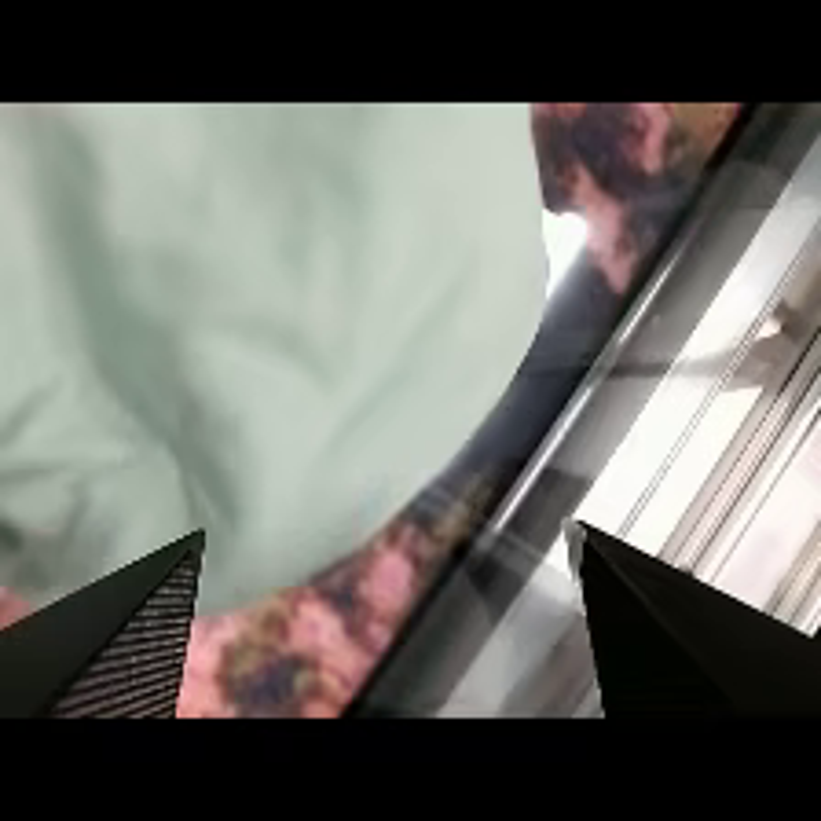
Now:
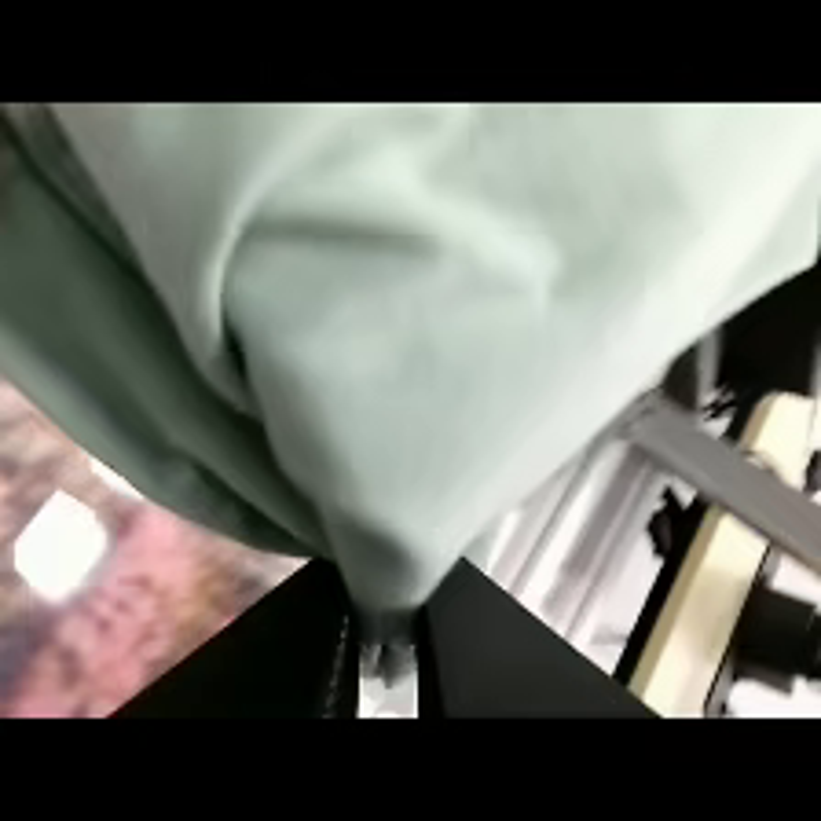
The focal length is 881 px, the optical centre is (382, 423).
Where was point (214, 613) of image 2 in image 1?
[255, 664]
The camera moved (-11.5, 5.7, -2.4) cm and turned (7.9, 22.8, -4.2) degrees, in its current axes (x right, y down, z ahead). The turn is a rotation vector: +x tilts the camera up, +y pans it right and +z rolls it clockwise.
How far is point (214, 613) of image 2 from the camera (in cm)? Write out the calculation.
In image 1: (255, 664)
Lens distortion: small
With the camera's turn undone = (255, 664) rotated by (-7.9, -22.8, 4.2) degrees = (-195, 828)
Parallax in x = -195 - 214 = -409 px
Pixels from centre = -195 - 382 = -577 px
Depth = (focal length * move right - pixels from centre * move ahead) / parallax = (881 * (-11.5) - (-577) * (-2.4)) / (-409) = (-10131.5 - 1384.8) / (-409) = -11516.3 / (-409) = 28.2 cm
